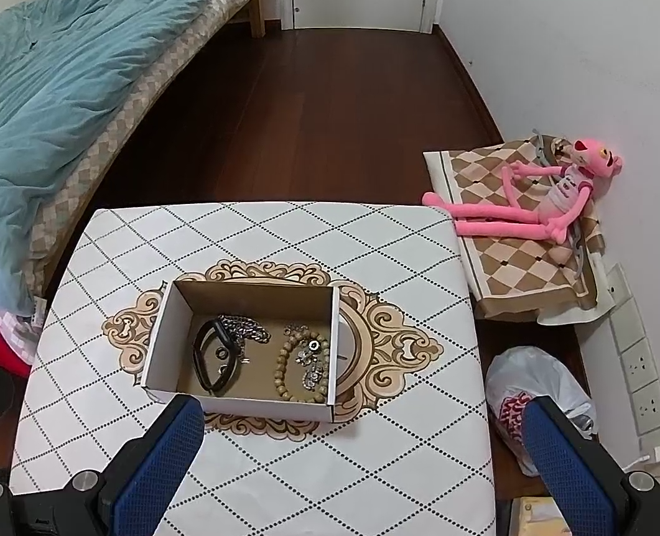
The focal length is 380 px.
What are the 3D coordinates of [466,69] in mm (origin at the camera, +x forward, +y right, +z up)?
(1586, 630, 963)

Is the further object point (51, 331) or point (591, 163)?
point (591, 163)

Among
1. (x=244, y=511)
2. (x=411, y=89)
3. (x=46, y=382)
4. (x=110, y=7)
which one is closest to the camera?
(x=244, y=511)

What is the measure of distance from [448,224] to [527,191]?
490mm

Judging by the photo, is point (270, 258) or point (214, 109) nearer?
point (270, 258)

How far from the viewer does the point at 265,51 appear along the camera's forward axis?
1.871m

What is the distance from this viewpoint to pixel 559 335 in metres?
0.810

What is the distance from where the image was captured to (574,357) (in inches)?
30.38

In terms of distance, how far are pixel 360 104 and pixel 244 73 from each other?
660mm

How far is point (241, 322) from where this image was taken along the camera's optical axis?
0.426 meters

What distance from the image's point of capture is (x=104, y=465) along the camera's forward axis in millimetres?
330

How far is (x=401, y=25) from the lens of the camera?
79.97 inches

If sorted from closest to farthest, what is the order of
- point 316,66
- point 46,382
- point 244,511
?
point 244,511
point 46,382
point 316,66

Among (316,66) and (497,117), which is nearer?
(497,117)

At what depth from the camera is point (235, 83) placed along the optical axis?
5.392ft

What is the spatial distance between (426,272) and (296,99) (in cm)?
131.7

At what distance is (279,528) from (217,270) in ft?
1.026

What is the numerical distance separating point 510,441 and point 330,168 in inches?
38.57

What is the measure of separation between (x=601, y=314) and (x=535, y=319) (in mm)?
156

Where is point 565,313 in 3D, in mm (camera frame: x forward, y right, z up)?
(697, 495, -91)

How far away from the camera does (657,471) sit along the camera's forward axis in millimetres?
425

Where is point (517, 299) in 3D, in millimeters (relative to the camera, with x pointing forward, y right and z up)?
(701, 374, -60)

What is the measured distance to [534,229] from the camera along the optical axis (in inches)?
30.37
